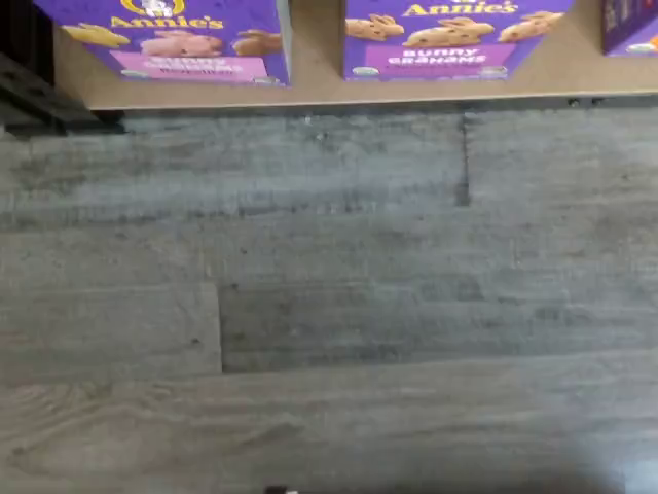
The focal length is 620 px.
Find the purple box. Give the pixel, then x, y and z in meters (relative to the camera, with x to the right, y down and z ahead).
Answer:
[175,42], at (-0.106, -0.140, 0.406)

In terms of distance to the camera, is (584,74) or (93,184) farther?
(93,184)

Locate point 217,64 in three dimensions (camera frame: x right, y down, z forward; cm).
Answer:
(-8.7, -13.9, 44.8)

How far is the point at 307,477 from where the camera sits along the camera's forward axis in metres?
0.570

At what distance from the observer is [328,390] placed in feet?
1.881

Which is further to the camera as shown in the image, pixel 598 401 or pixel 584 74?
pixel 598 401

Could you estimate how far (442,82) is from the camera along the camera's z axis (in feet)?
1.685

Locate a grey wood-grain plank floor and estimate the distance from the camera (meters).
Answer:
(329,308), 0.577 meters

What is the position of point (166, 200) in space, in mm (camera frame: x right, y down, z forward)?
(-161, -54, 582)

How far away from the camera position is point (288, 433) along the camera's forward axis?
572 mm

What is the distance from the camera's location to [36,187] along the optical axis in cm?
58.2

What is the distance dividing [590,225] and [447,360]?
18.3 centimetres

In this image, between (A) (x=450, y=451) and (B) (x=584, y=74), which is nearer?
(B) (x=584, y=74)

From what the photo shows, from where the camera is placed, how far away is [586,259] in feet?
1.905

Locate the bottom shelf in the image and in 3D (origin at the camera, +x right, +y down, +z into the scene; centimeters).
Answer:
(318, 87), at (-1.6, -14.2, 51.8)

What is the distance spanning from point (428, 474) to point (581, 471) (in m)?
0.140

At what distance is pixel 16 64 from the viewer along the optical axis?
399mm

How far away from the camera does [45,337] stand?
57.5 cm

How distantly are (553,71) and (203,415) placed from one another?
1.407 feet

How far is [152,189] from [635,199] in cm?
45.2
